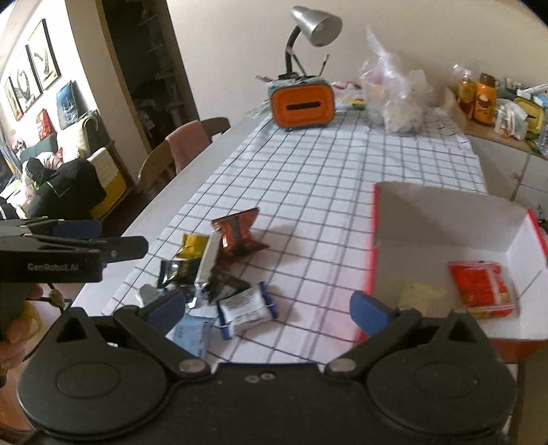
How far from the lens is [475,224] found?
304mm

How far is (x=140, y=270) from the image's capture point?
0.44m

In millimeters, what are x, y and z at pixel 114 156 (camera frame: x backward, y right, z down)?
(-1758, -1267, -625)

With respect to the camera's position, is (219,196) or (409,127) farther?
(409,127)

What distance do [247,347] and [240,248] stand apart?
149mm

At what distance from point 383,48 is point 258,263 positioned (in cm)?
65.6

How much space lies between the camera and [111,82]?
157.6 centimetres

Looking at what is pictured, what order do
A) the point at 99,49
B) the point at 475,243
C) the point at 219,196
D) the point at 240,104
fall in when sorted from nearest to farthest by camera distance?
the point at 475,243, the point at 219,196, the point at 240,104, the point at 99,49

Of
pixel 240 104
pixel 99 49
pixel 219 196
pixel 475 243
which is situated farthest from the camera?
pixel 99 49

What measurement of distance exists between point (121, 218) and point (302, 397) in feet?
7.23

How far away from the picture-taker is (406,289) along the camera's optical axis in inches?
10.93

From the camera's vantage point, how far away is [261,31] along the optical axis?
87.7cm

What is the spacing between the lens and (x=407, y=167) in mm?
525

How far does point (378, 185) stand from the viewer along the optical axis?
1.087 ft

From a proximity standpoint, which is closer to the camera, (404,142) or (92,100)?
(404,142)

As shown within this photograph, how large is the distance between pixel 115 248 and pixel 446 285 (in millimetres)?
413

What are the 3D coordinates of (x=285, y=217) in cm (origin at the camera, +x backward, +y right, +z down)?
(-47.3, 3.1, -2.7)

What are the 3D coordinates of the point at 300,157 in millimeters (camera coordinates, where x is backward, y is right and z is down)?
(-619, 80, -188)

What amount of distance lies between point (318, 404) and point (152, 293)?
40.5 centimetres

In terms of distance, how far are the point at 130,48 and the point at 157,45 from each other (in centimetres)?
36.2

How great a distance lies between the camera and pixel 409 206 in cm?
33.5

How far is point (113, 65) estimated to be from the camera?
1.52 metres

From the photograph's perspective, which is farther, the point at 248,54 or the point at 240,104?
the point at 240,104
